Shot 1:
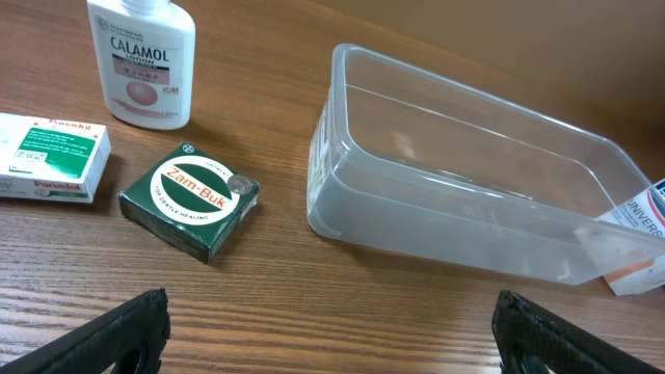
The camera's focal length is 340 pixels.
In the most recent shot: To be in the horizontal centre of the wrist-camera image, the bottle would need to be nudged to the right.
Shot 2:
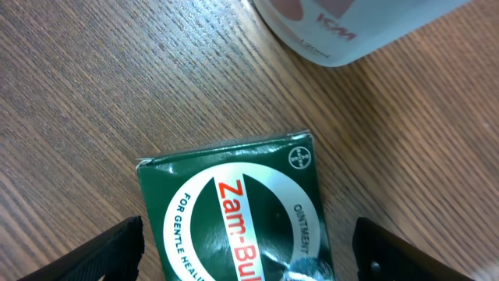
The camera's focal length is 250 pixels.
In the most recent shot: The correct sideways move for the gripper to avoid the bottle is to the left.
